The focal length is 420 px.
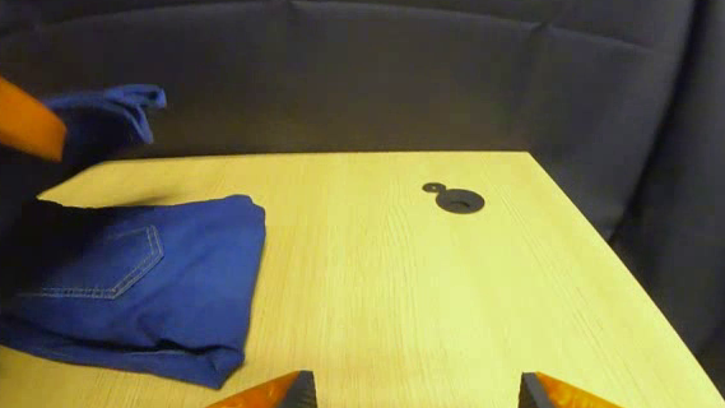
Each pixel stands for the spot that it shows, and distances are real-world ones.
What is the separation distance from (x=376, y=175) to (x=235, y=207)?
170 mm

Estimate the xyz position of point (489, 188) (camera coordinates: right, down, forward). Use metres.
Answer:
(0.145, -0.021, 0.448)

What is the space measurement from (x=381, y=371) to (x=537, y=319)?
12.6 centimetres

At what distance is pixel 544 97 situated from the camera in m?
0.48

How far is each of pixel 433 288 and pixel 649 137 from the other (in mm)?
492

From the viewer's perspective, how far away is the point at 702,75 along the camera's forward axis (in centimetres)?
43.2

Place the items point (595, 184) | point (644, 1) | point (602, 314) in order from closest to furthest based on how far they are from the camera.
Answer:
1. point (602, 314)
2. point (644, 1)
3. point (595, 184)

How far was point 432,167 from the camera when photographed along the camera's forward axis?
48.7 cm

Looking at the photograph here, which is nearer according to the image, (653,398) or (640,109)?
(653,398)

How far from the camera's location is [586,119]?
50.0 centimetres

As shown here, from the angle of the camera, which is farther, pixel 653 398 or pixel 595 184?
pixel 595 184

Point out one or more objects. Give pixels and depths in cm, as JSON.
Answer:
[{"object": "jeans", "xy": [128, 284], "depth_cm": 26.5}]

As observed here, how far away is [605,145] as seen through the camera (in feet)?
1.73

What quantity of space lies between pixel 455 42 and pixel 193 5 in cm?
30.2

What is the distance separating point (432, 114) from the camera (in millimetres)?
486

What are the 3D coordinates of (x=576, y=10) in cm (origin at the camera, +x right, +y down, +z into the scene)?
(26.0, -27.8, 40.6)

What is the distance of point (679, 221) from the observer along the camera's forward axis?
521mm

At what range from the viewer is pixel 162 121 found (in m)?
0.46
